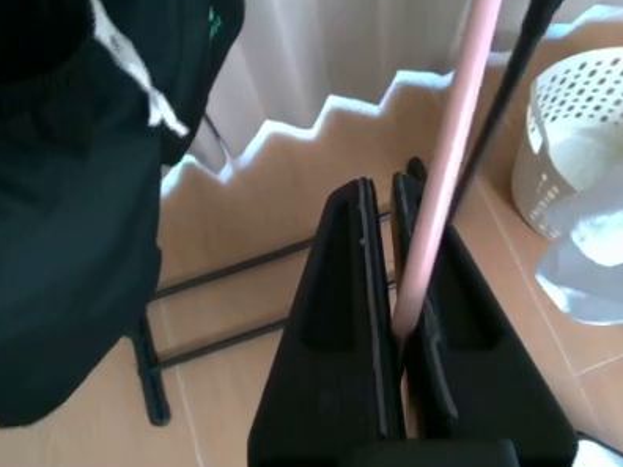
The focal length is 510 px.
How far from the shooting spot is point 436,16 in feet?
3.726

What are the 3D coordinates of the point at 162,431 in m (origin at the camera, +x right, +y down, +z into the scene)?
(-0.328, 0.437, 1.170)

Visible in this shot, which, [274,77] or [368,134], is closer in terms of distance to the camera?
[274,77]

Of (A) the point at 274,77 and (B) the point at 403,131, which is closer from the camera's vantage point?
(A) the point at 274,77

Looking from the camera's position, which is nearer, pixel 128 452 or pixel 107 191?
pixel 107 191

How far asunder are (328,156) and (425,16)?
413 millimetres

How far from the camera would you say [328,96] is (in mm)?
1332

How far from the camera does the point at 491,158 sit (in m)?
1.290

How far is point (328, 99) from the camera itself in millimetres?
1355

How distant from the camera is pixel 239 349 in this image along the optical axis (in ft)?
3.961

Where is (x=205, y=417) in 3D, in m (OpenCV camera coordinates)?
(-0.234, 0.407, 1.169)

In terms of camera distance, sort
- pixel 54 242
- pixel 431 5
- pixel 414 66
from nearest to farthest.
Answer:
1. pixel 54 242
2. pixel 431 5
3. pixel 414 66

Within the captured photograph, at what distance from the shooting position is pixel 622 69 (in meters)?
1.042

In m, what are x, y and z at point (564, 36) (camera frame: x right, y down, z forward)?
(0.710, -0.555, 1.387)

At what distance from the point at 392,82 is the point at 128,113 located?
1053mm

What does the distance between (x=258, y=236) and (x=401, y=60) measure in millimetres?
569

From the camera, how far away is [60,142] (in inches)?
14.94

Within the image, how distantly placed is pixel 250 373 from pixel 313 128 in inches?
25.29

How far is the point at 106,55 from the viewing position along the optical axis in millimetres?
388

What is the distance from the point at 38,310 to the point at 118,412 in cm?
82.4

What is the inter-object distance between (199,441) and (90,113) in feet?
3.072

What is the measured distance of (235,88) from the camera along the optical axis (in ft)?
3.687

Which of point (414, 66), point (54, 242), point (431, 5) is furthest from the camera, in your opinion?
point (414, 66)
